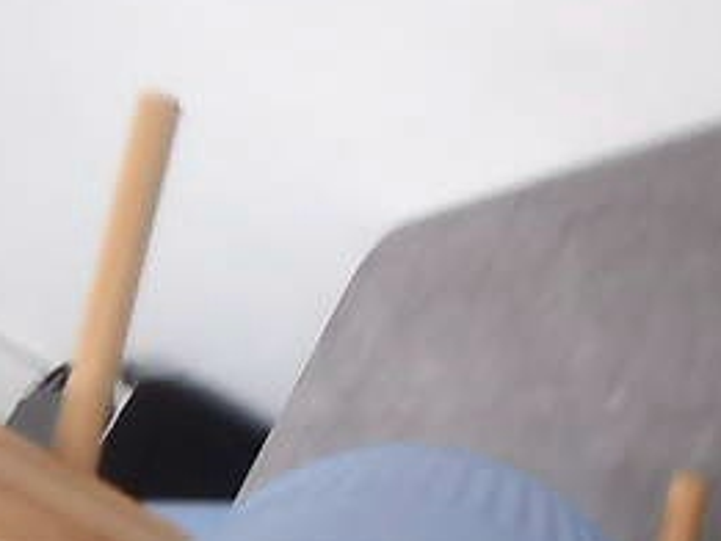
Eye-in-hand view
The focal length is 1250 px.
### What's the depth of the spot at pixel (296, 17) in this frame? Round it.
roughly 93 cm

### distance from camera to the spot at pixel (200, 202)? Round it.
roughly 131 cm

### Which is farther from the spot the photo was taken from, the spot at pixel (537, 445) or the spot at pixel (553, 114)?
the spot at pixel (553, 114)

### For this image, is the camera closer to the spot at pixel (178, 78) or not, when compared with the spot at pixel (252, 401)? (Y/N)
Y

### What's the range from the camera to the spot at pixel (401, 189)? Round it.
roughly 107 cm

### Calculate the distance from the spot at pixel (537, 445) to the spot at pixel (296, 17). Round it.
roughly 39 cm

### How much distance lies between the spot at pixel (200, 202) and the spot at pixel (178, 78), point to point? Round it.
roughly 22 cm

